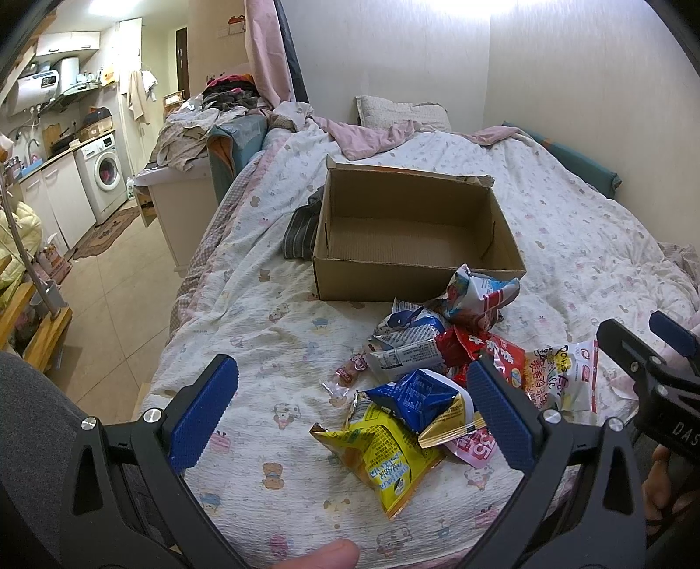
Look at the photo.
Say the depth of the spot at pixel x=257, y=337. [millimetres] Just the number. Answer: 314
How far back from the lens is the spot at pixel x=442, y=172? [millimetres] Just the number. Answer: 769
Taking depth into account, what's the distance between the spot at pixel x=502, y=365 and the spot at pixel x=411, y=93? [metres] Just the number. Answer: 1.844
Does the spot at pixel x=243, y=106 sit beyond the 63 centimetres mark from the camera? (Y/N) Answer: Y
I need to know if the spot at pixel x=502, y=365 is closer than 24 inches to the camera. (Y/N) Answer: Y
